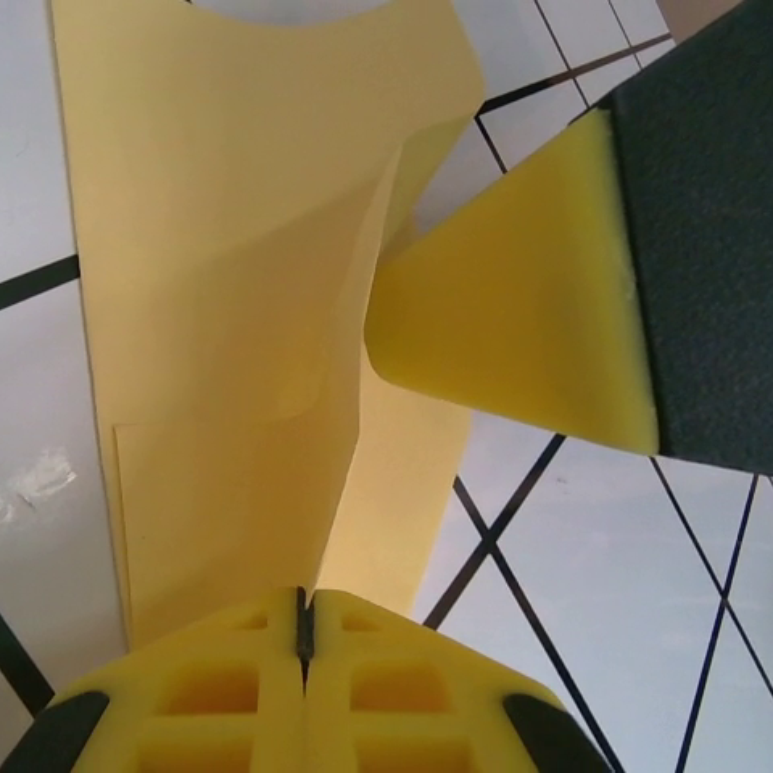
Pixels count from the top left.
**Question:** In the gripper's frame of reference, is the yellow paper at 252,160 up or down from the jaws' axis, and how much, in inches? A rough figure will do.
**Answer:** up by 2in

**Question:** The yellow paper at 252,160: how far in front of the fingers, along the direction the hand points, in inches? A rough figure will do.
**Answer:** 3in

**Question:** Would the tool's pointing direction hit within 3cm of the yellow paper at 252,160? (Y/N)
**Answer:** N

